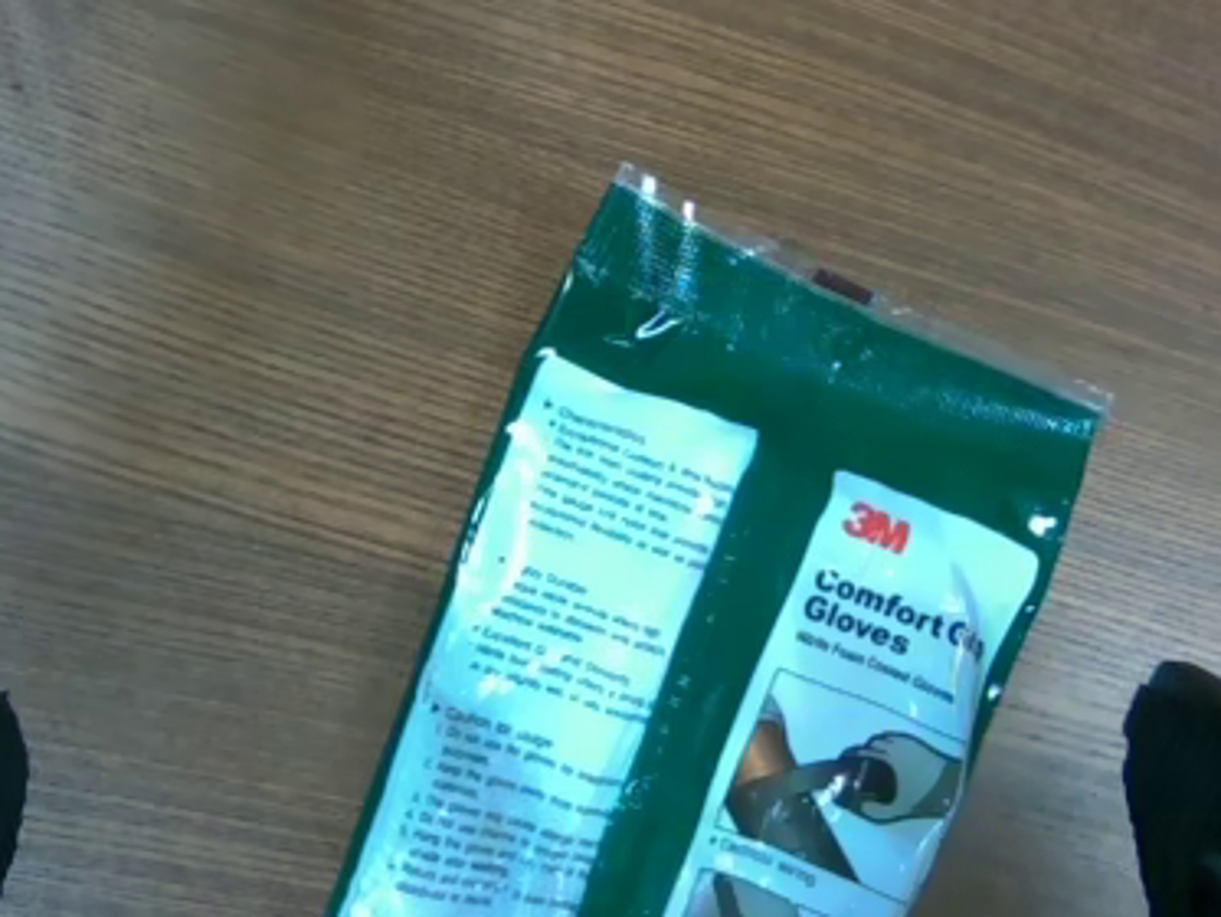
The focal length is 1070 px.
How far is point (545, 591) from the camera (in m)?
0.23
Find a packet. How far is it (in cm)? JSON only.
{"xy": [757, 548], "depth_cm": 23.6}
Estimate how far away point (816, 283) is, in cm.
24.6
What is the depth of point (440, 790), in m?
0.22
